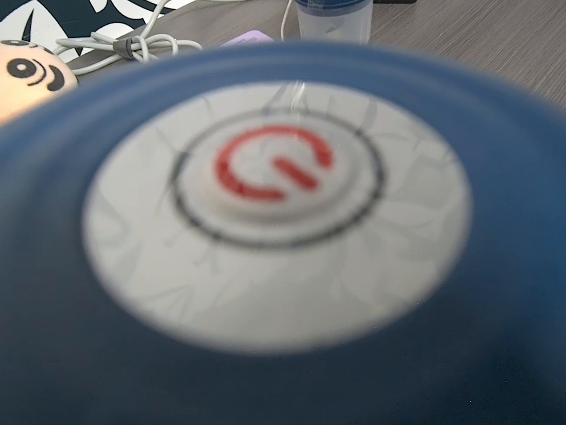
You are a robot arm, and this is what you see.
How far back from the lens is point <217, 368>? Reply in plain English.
I'd say 91 millimeters.

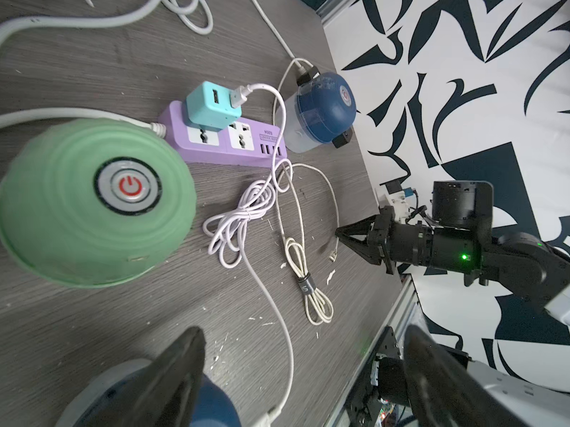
How far back from the lens is point <368, 314>? Reply in plain English.
I'd say 477 millimeters.

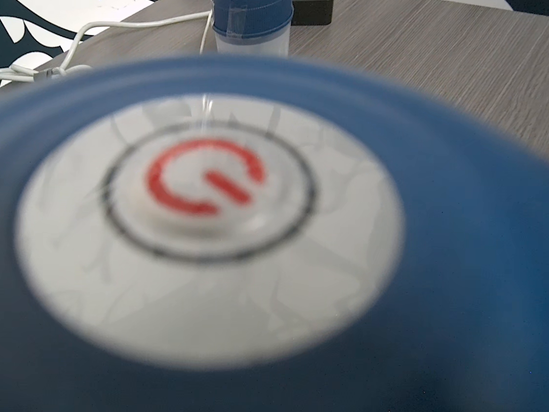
How far back from the lens is point <2, 0>? Reply in plain English.
I'd say 421 millimeters.

